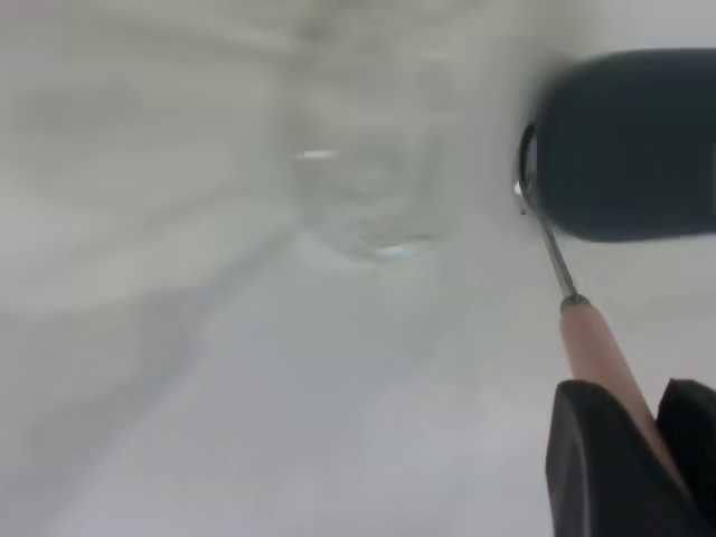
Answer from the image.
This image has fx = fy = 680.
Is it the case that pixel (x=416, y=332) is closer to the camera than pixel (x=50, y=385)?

no

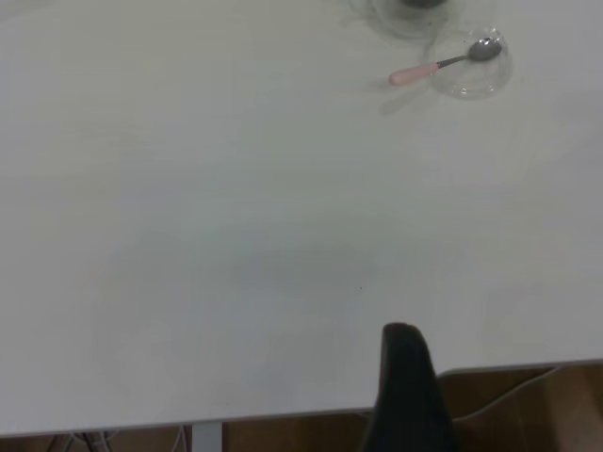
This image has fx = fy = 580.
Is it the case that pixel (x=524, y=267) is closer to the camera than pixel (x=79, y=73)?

yes

